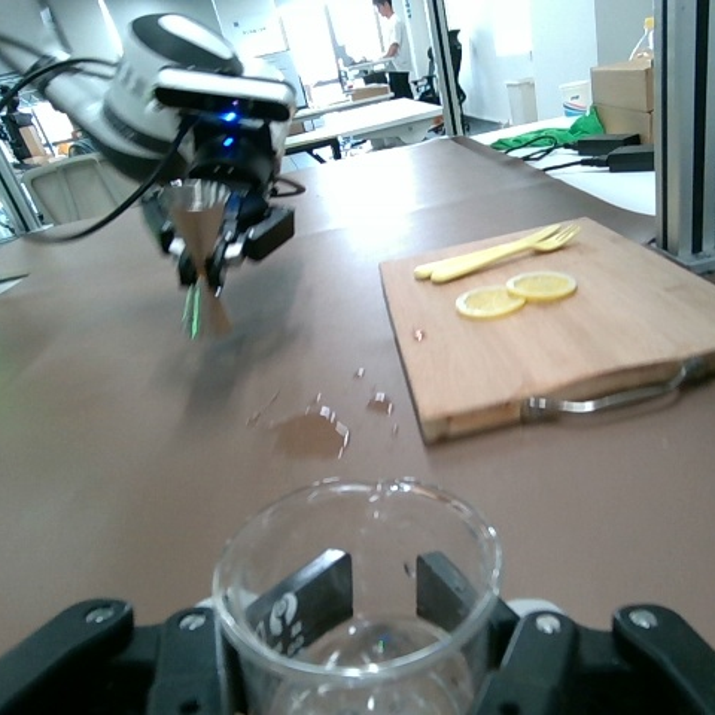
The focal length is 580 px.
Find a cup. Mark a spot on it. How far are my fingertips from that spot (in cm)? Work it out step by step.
Where the fingertips would meet: at (390, 570), depth ≈ 16.4 cm
Cup: at (356, 587), depth ≈ 14.8 cm
Forward = object depth - fingertip depth = 14.8 - 16.4 = -1.6 cm
Right of the fingertips ≈ -0.8 cm
Down from the fingertips ≈ -0.1 cm
Distance = √(forward² + right² + down²) = √((-1.6)² + (-0.8)² + (-0.1)²) = 1.8 cm
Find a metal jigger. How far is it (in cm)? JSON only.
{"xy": [197, 200], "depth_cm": 40.1}
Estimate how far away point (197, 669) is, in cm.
9.5
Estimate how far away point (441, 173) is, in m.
1.138
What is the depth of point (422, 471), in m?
0.328
